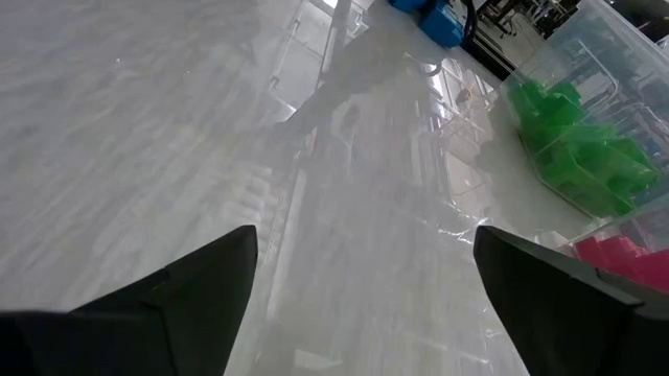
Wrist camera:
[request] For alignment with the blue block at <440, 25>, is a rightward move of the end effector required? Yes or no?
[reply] Yes.
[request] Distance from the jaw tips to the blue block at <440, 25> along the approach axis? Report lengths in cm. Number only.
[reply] 39.9
